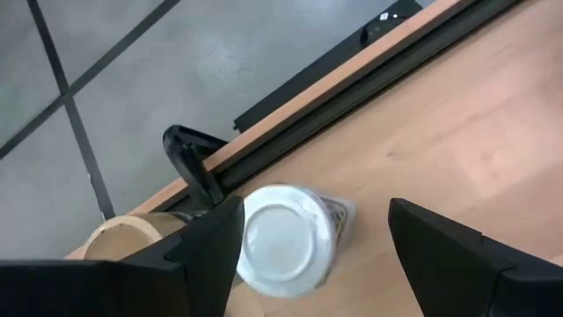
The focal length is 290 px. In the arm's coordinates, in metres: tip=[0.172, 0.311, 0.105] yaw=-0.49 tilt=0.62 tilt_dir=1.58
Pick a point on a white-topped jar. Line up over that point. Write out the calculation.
White-topped jar: at (283, 238)
Where the gripper would land: (313, 211)
Gap right in the picture ~ -0.012 m
Gap up in the picture ~ -0.011 m
Picture right, in the arm's axes = (cos(yaw), sin(yaw)) = (cos(-0.49), sin(-0.49)) = (0.882, -0.471)
Picture up, in the arm's axes = (-sin(yaw), cos(yaw)) = (0.471, 0.882)
Move = gap right * picture right + gap up * picture up = -0.012 * (0.882, -0.471) + (-0.011) * (0.471, 0.882) = (-0.016, -0.004) m
Target = tip + move = (0.172, 0.311) + (-0.016, -0.004) = (0.156, 0.307) m
Length of the move = sqrt((-0.016)**2 + (-0.004)**2) = 0.016 m
Lined up to begin with (within 0.02 m)? 0.016 < 0.02, so yes
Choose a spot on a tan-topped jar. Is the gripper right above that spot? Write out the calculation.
Tan-topped jar: at (119, 237)
Where the gripper would land: (313, 211)
Gap right in the picture ~ -0.094 m
Gap up in the picture ~ -0.011 m
Picture right, in the arm's axes = (cos(yaw), sin(yaw)) = (cos(-0.49), sin(-0.49)) = (0.882, -0.471)
Picture up, in the arm's axes = (-sin(yaw), cos(yaw)) = (0.471, 0.882)
Move = gap right * picture right + gap up * picture up = -0.094 * (0.882, -0.471) + (-0.011) * (0.471, 0.882) = (-0.088, 0.035) m
Target = tip + move = (0.172, 0.311) + (-0.088, 0.035) = (0.084, 0.346) m
Length of the move = sqrt((-0.088)**2 + 0.035**2) = 0.095 m
Lined up (within 0.02 m)? 0.095 >= 0.02, so no
